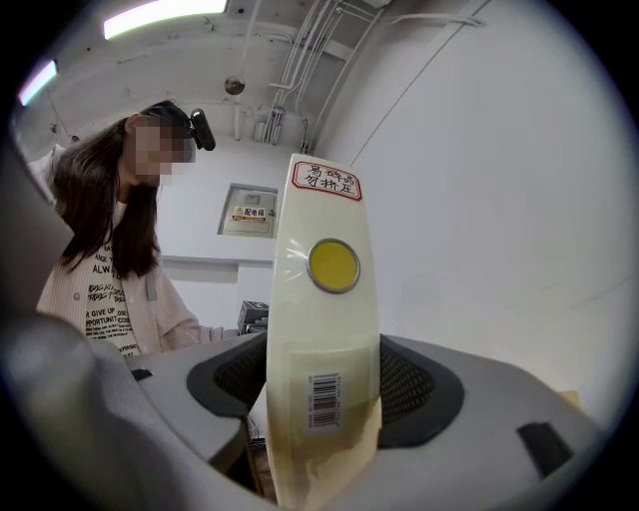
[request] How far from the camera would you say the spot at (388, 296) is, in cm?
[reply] Roughly 68.5 centimetres
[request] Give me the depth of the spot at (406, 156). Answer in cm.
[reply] Roughly 59.1 centimetres
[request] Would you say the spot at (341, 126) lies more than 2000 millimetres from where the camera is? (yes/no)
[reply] No
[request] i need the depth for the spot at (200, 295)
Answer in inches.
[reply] Roughly 36.1 inches
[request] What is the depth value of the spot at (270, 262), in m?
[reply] Roughly 1.075 metres
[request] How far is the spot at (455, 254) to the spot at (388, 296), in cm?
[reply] Roughly 36.2 centimetres
